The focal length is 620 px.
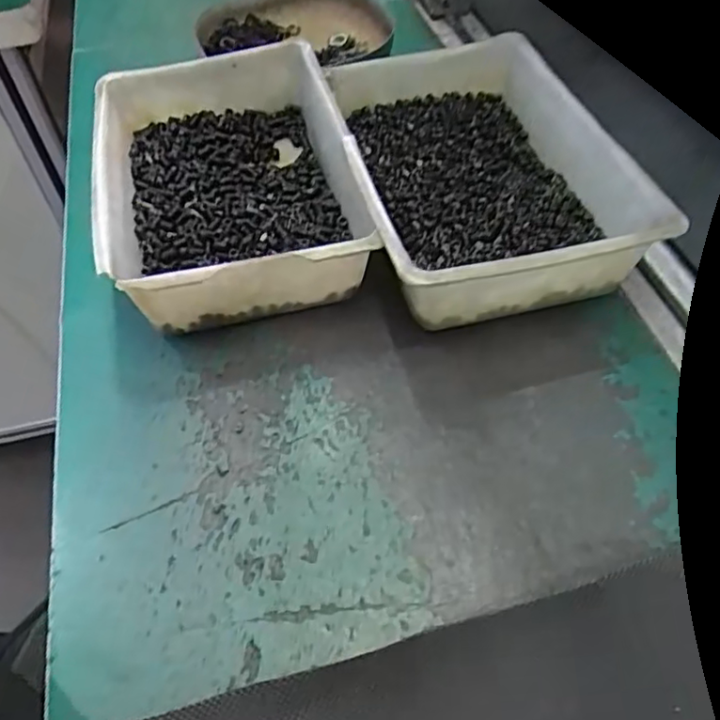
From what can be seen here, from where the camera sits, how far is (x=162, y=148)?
1.254 feet

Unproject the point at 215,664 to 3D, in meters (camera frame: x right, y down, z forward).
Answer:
(-0.055, 0.115, 0.233)

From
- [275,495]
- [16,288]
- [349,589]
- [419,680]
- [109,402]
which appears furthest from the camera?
[16,288]

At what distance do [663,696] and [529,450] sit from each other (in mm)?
105

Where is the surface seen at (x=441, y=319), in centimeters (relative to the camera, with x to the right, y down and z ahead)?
(4.0, -2.0, 30.6)

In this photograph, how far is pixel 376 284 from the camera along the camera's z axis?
333 mm

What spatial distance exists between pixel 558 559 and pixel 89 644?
189 mm

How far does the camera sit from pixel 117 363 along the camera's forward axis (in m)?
0.317

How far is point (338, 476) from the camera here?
0.909 ft

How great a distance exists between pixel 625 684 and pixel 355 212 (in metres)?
0.230

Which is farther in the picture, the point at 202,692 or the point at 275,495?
the point at 275,495

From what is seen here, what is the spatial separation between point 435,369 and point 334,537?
0.099 m

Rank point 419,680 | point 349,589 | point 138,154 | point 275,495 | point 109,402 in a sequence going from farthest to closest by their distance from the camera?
point 138,154 → point 109,402 → point 275,495 → point 349,589 → point 419,680

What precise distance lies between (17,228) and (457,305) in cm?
63.7

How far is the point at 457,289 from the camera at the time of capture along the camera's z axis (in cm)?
28.9

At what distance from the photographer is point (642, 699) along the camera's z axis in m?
0.215

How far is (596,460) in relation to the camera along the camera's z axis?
0.902 ft

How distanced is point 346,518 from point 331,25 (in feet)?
1.360

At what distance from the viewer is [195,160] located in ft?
1.244

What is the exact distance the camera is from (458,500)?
0.870ft

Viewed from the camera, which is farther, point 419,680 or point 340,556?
point 340,556

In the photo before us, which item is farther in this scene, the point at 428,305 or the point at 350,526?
the point at 428,305

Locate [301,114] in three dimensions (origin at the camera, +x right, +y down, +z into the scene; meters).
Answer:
(-0.039, -0.164, 0.411)
